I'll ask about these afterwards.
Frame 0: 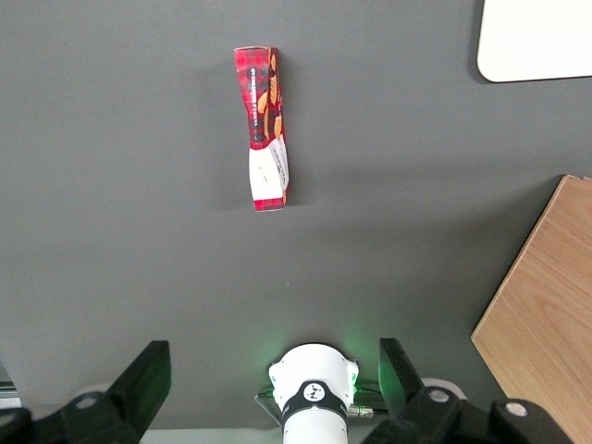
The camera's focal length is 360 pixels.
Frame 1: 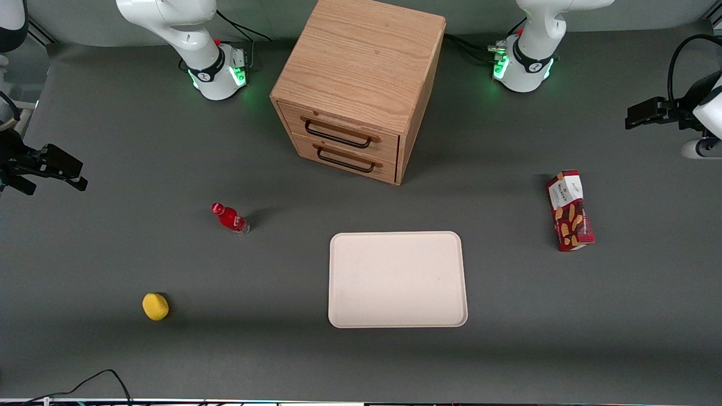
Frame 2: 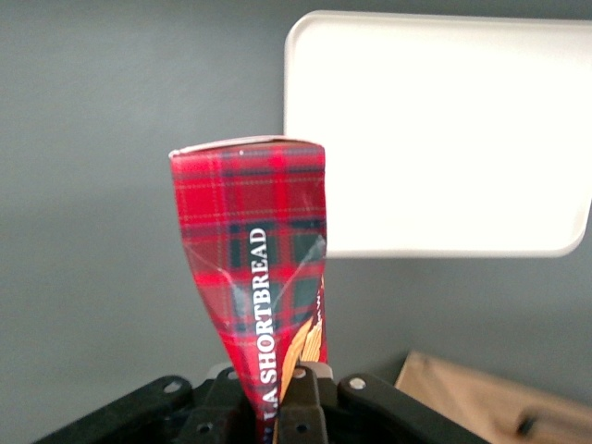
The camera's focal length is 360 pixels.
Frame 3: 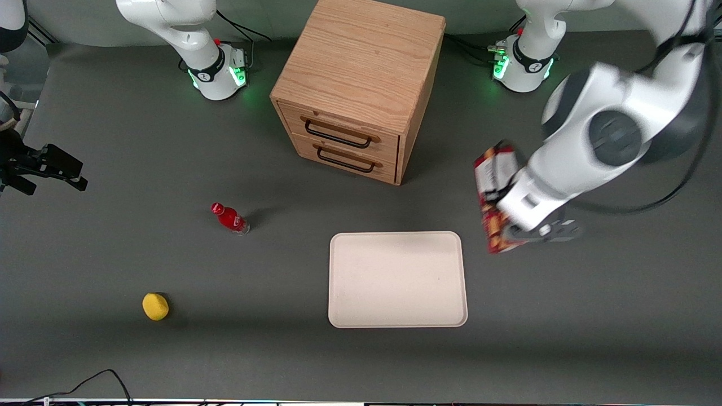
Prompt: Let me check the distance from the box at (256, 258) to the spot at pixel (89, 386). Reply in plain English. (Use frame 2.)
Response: Around 51.2 cm.

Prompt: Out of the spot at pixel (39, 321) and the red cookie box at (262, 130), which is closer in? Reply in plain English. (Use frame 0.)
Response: Should be the red cookie box at (262, 130).

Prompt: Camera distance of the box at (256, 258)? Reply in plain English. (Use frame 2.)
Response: That's 9.6 cm.

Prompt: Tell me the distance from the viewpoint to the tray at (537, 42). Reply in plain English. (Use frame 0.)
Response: About 49.8 cm.

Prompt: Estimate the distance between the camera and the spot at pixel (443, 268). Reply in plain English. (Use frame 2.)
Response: 46.3 cm, roughly.

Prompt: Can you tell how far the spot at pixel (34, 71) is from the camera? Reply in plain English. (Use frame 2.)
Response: About 38.0 cm from the camera.

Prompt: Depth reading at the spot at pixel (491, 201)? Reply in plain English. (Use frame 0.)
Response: Estimated at 60.3 cm.

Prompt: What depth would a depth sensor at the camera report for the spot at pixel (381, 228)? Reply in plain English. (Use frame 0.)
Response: Approximately 62.8 cm.

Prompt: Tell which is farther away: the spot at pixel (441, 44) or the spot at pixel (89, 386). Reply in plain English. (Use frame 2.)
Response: The spot at pixel (89, 386) is the more distant one.

